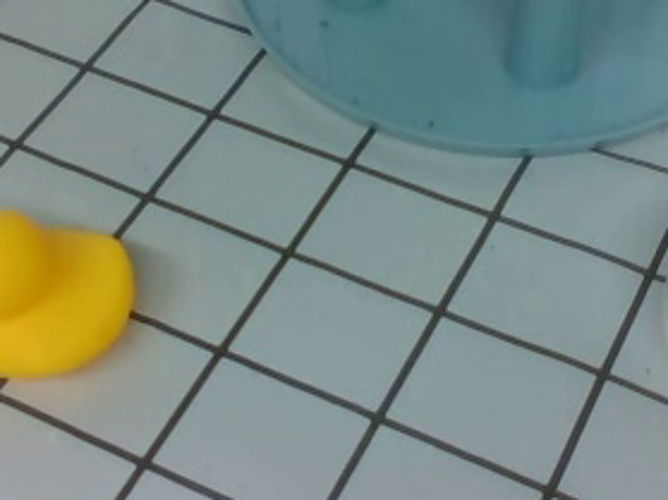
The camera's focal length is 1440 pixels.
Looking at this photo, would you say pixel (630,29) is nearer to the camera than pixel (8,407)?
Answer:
no
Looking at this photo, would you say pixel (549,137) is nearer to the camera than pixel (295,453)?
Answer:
no
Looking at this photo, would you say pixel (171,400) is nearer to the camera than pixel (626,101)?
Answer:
yes
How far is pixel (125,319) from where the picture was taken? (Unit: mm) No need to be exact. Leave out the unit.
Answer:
348
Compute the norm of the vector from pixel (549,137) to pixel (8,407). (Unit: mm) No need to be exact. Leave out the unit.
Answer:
158
